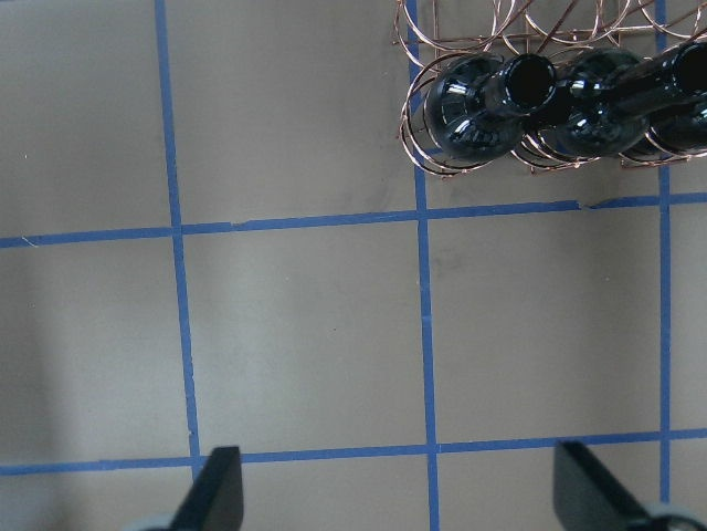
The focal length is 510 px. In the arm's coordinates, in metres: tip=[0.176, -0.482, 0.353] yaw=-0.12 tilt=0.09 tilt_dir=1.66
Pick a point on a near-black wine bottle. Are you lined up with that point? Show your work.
Near-black wine bottle: at (475, 107)
Going straight down, the gripper lands at: (375, 313)
Error right in the picture ≈ 0.061 m
Error up in the picture ≈ 0.150 m
Picture right, in the arm's axes = (cos(yaw), sin(yaw)) = (cos(-0.12), sin(-0.12)) = (0.993, -0.120)
Picture up, in the arm's axes = (-sin(yaw), cos(yaw)) = (0.120, 0.993)
Move = error right × picture right + error up × picture up = 0.061 × (0.993, -0.120) + 0.150 × (0.120, 0.993) = (0.079, 0.142) m
New position = tip + move = (0.176, -0.482) + (0.079, 0.142) = (0.255, -0.340) m
Distance to move = √(0.079² + 0.142²) = 0.162 m
Lined up (within 0.02 m)? 0.162 ≥ 0.02, so no
